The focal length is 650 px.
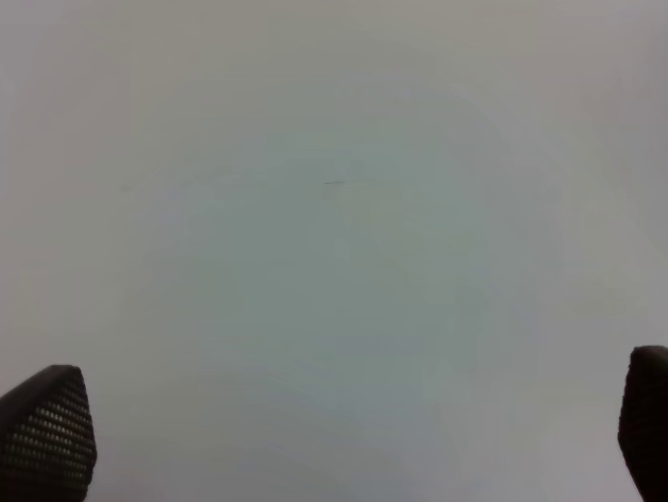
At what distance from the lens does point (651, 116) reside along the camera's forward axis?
1.597ft

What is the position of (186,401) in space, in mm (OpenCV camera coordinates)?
(-84, 86, 371)

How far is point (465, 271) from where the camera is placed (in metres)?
0.417

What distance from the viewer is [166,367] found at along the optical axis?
38.2cm

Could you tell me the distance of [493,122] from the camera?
485 mm

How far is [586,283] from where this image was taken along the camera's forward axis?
412 mm

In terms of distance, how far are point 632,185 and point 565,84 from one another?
102mm

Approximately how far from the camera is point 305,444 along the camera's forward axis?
358 mm

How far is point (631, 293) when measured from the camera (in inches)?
16.09

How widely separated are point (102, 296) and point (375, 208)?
0.186 m

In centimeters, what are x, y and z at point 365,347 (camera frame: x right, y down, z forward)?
(1.9, 5.8, 38.9)

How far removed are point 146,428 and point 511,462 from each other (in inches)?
7.93

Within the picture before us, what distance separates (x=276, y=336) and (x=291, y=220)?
0.086m

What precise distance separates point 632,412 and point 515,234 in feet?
1.066

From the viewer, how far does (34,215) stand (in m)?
0.439

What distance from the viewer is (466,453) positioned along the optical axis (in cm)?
35.5

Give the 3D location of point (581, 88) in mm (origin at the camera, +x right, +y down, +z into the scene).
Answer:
(190, -125, 502)

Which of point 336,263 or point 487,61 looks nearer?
point 336,263

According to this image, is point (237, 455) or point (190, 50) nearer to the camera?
point (237, 455)

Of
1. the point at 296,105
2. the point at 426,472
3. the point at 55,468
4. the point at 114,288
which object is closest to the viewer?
the point at 55,468

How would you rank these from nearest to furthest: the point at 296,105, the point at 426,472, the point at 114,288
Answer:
the point at 426,472, the point at 114,288, the point at 296,105

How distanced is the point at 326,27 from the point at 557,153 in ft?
0.707

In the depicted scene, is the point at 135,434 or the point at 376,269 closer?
the point at 135,434
